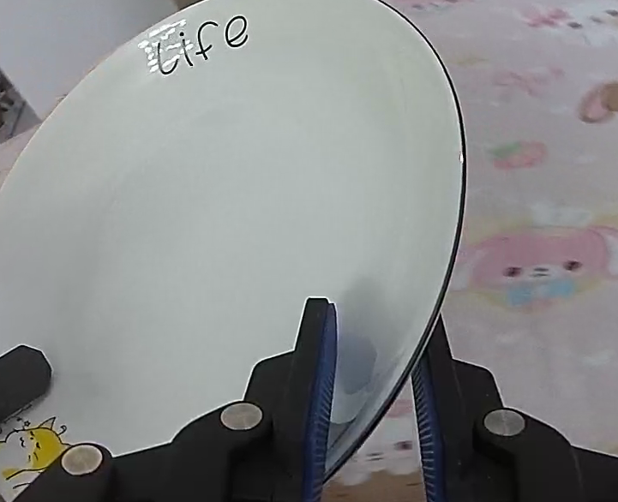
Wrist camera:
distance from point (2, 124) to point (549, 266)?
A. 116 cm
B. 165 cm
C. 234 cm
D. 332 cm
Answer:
D
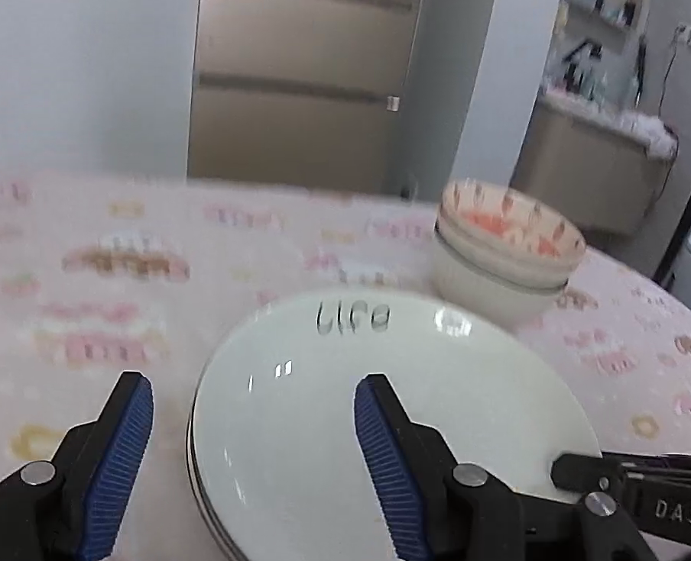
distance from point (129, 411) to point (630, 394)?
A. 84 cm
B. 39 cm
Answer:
B
